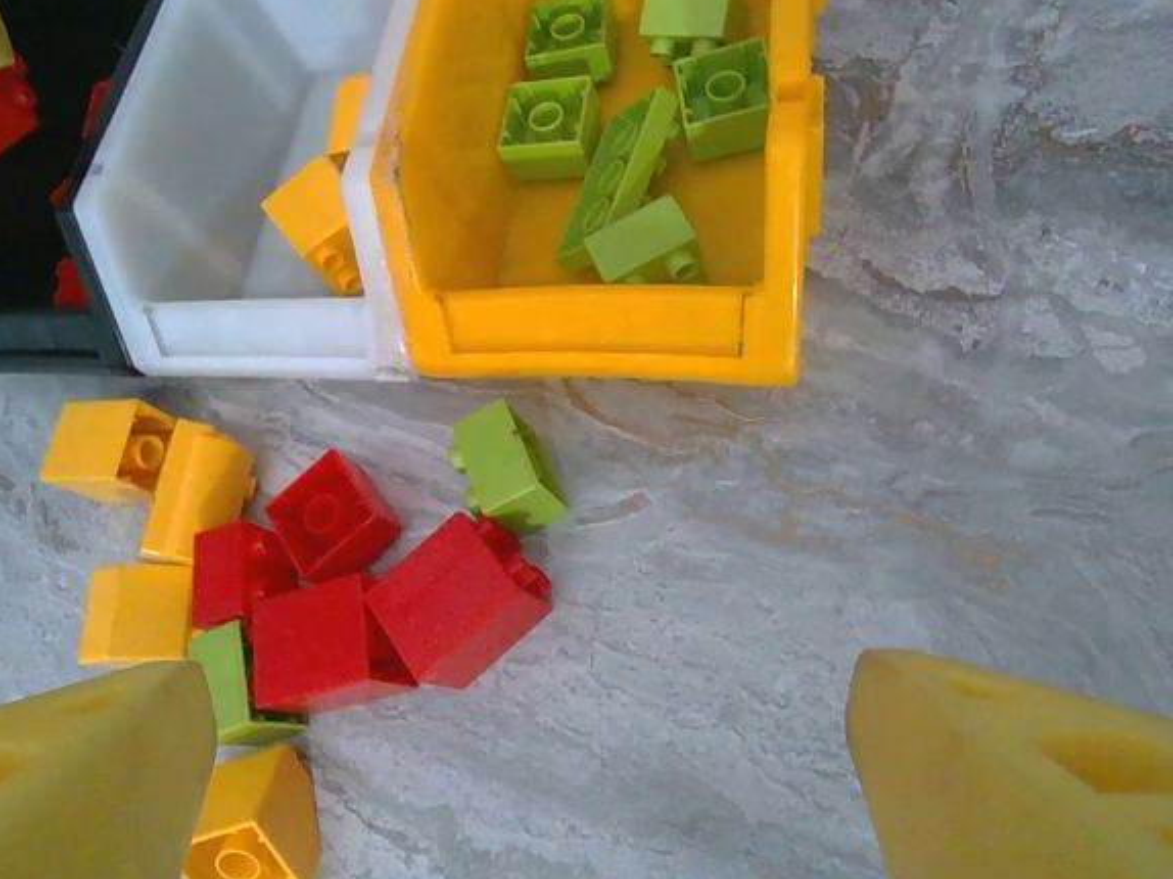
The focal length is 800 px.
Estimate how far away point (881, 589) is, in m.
0.217
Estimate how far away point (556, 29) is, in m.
0.311
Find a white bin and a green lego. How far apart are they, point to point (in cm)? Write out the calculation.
White bin: at (254, 336), depth ≈ 28.0 cm
Green lego: at (509, 465), depth ≈ 23.5 cm
Offset in the image plane ≈ 9.9 cm
Depth offset = 28.0 - 23.5 = 4.5 cm
Straight-line distance = √(offset in the image plane² + depth offset²) = √(9.9² + 4.5²) = 10.9 cm
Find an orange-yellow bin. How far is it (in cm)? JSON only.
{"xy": [581, 332], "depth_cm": 23.7}
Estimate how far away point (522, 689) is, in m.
0.239
